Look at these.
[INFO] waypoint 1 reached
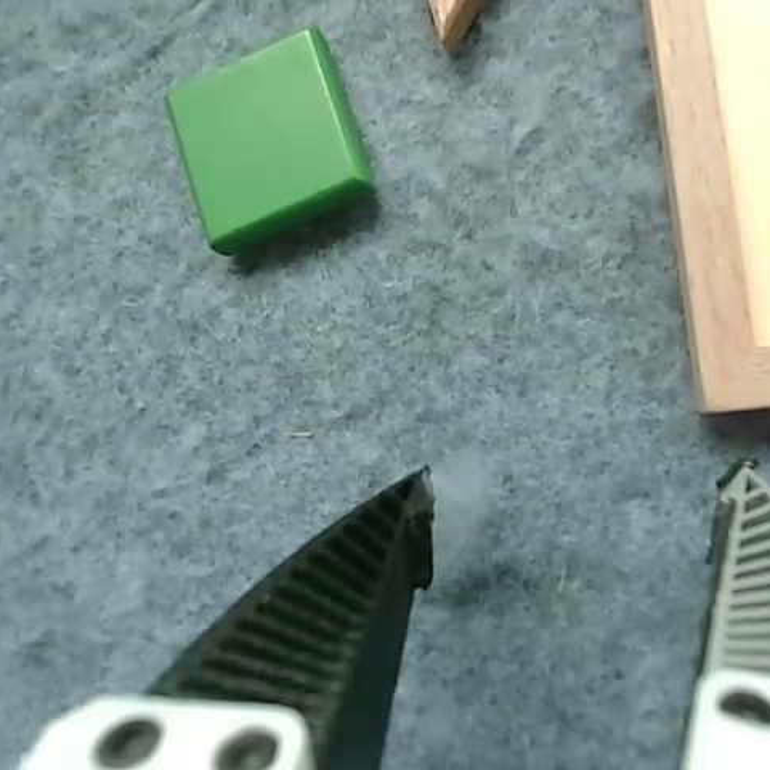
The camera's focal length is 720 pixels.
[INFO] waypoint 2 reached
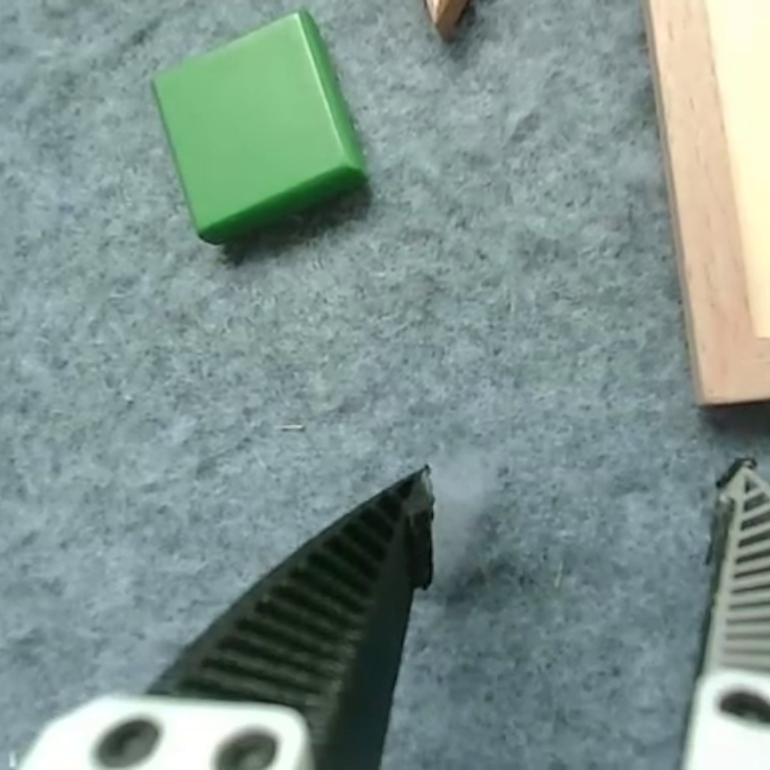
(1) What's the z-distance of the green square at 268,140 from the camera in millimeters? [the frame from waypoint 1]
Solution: 143 millimetres
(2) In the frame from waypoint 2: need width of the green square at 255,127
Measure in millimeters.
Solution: 35 millimetres
